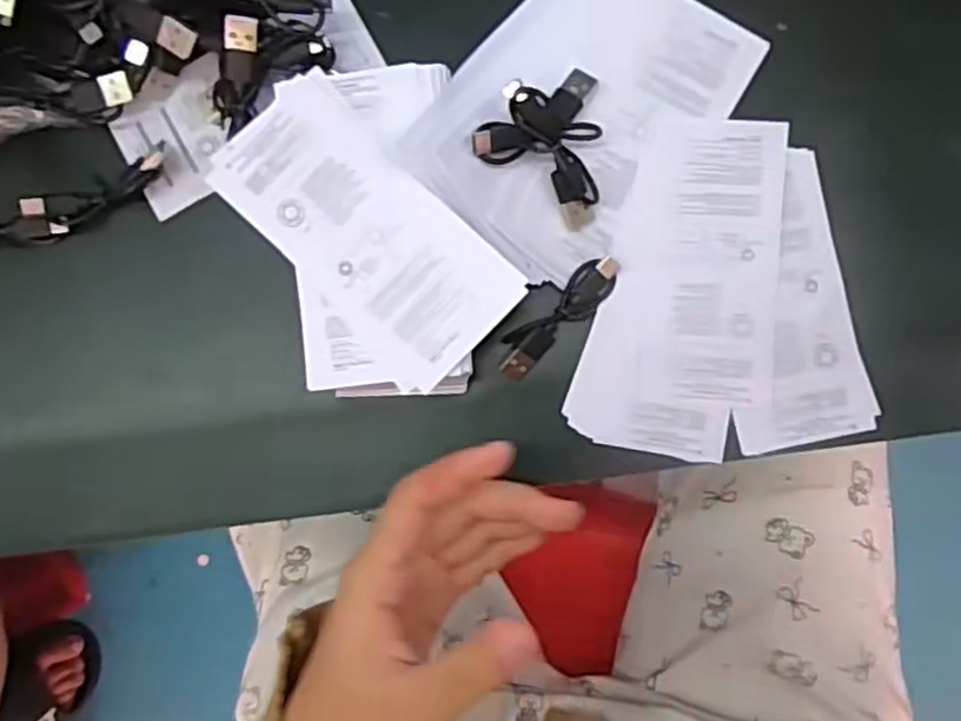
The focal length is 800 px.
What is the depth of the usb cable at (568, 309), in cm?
33.5
